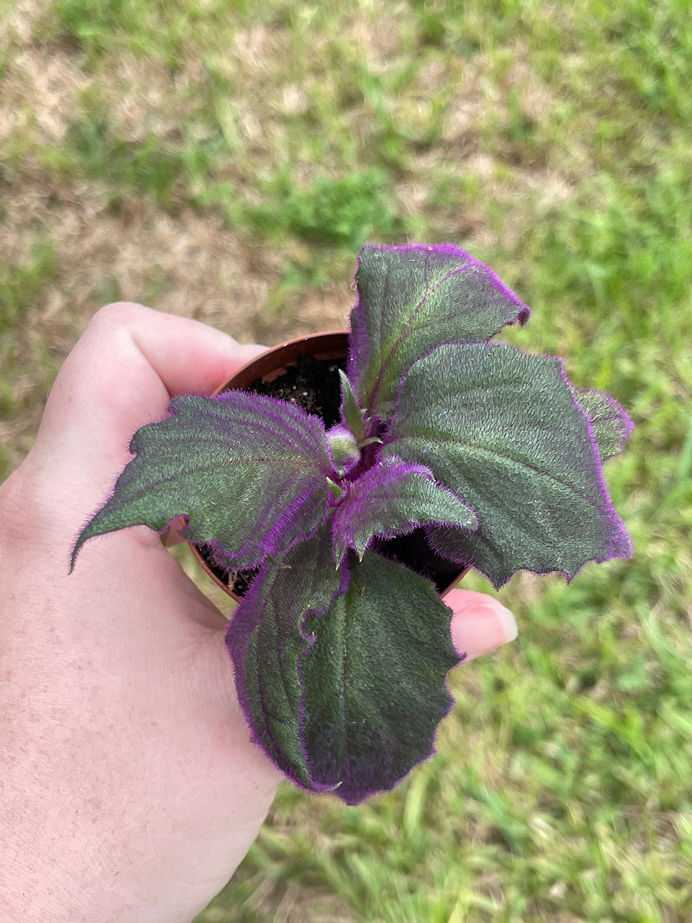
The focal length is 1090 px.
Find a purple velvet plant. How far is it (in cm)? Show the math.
Pixel: (367, 489)
Edge pixels: (247, 720), (515, 295)
Span in the image = √((515 - 247)² + (720 - 295)²) = 502 px
Actual span ≈ 10.4 cm
Distance = focal length · actual span / span in the image = 1090 · 10.4 / 502 = 22.6 cm
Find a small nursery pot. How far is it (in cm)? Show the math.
Pixel: (268, 375)
Edge pixels: (277, 347), (440, 594)
Span in the image = √((440 - 277)² + (594 - 347)²) = 296 px
Actual span ≈ 7.6 cm
Distance = focal length · actual span / span in the image = 1090 · 7.6 / 296 = 28.0 cm
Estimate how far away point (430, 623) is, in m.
0.228
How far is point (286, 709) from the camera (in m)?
0.216
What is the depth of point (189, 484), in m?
0.208
